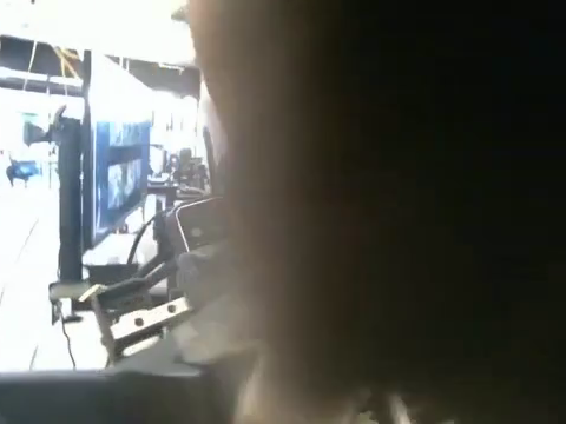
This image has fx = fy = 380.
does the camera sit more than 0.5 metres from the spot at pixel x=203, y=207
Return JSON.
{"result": false}

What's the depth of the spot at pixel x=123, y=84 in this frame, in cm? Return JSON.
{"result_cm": 99}

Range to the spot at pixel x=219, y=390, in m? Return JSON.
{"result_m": 0.07}

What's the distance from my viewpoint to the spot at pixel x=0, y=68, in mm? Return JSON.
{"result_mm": 3104}

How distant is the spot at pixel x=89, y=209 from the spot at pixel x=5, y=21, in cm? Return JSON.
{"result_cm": 308}

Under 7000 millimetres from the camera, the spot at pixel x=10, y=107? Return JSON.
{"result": true}

